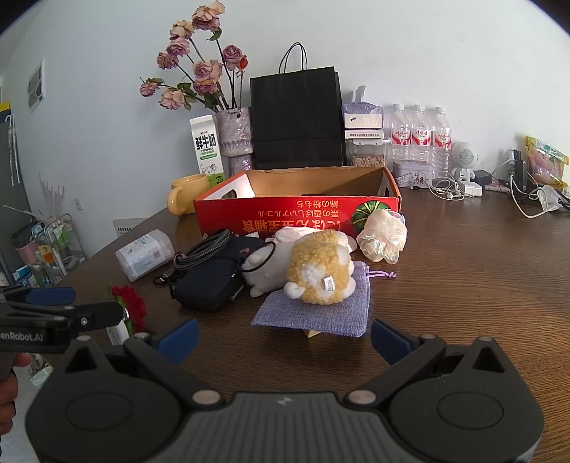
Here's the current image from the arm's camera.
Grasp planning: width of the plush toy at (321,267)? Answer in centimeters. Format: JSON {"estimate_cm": 5.4}
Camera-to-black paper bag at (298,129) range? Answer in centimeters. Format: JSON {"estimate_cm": 66.1}
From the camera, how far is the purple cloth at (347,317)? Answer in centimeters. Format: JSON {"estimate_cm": 21.0}
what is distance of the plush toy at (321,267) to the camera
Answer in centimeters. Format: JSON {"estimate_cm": 21.1}
